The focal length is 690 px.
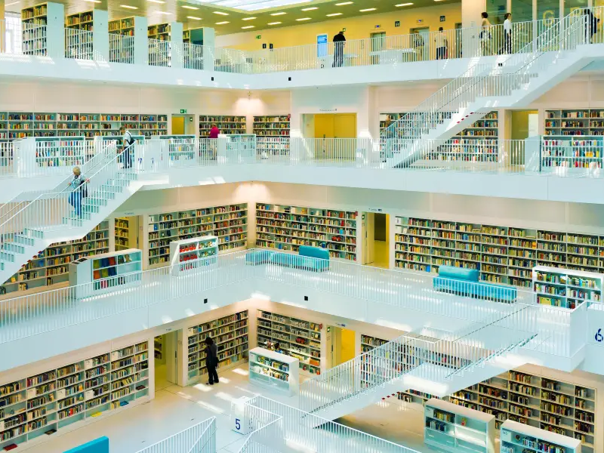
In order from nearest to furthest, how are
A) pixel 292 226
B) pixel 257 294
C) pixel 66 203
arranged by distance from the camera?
pixel 66 203
pixel 257 294
pixel 292 226

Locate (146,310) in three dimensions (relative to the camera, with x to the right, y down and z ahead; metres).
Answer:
(-3.43, 1.86, 15.17)

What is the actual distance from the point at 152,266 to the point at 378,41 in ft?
30.3

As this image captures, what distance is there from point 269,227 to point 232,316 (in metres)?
3.50

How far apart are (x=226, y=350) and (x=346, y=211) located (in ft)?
17.7

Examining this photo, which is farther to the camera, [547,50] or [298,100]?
[298,100]

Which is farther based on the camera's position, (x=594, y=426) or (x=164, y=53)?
(x=164, y=53)

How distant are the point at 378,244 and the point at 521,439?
10.8 m

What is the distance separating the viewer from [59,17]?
15.6 meters

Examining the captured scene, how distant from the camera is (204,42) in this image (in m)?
20.0

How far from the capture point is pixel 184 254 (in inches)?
703

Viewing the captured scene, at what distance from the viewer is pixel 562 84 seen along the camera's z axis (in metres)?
16.9

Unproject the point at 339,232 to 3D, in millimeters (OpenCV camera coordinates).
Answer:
(1123, 193, 20756)

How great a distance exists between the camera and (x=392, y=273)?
17086mm

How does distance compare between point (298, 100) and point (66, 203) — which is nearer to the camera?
point (66, 203)

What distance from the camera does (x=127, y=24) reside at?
19.2m

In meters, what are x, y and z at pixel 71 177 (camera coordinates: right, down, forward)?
(-5.06, -1.07, 15.03)

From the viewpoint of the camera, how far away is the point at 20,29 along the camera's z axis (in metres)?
18.6

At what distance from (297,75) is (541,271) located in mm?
9125

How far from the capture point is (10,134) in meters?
16.7

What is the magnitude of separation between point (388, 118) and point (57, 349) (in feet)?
38.0

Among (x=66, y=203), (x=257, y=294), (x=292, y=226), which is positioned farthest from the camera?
(x=292, y=226)

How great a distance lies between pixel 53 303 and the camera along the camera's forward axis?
14.8 m
